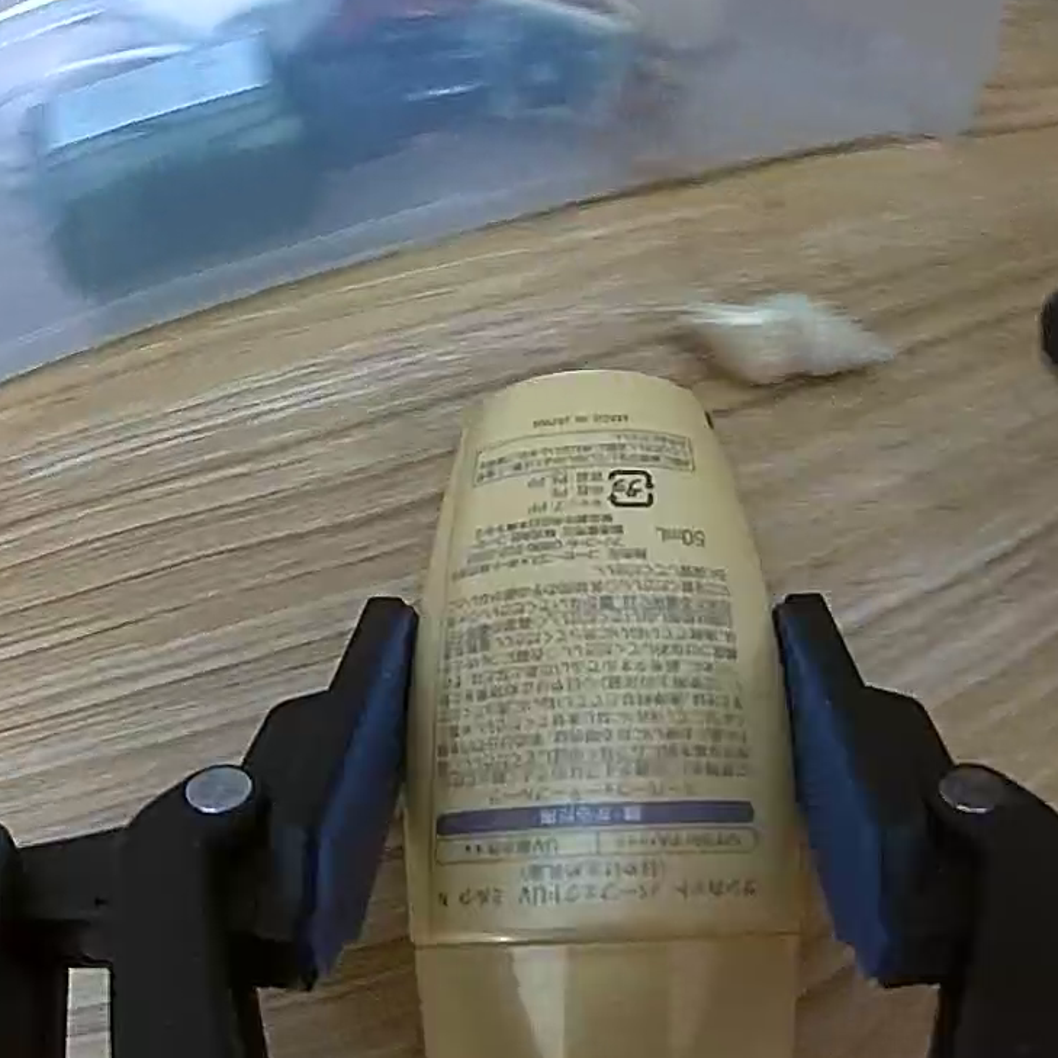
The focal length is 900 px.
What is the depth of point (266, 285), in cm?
16.9
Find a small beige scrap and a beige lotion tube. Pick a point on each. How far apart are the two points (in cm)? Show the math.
Small beige scrap: at (781, 338), depth ≈ 15.6 cm
Beige lotion tube: at (600, 735), depth ≈ 9.3 cm
Gap in the image plane ≈ 5.7 cm
Depth gap = 15.6 - 9.3 = 6.3 cm
Straight-line distance = √(gap in the image plane² + depth gap²) = √(5.7² + 6.3²) = 8.5 cm
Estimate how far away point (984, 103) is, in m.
0.24
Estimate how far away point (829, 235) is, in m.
0.19
